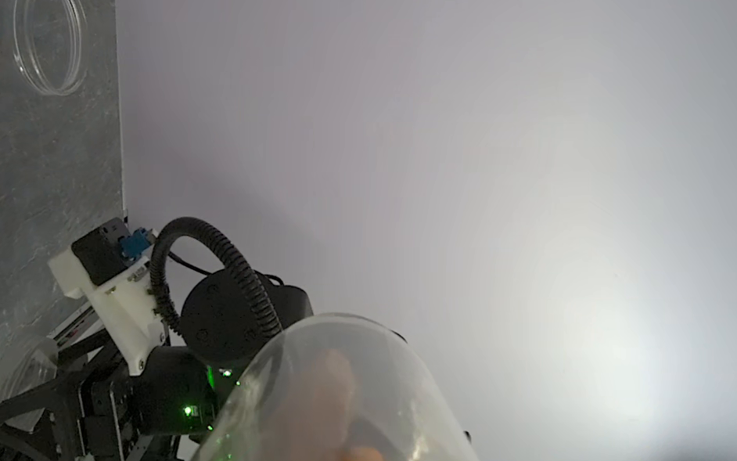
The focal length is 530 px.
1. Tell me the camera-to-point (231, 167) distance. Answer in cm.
approximately 72.2 cm
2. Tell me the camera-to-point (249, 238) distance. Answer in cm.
approximately 75.1 cm
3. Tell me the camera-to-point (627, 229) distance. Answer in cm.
approximately 76.1 cm
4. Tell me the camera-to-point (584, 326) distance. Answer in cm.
approximately 79.8 cm
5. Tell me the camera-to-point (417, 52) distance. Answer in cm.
approximately 68.9 cm
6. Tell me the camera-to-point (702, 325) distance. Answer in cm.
approximately 80.1 cm
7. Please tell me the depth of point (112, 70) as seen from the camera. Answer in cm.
approximately 58.7 cm
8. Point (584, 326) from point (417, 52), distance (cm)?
approximately 43.9 cm
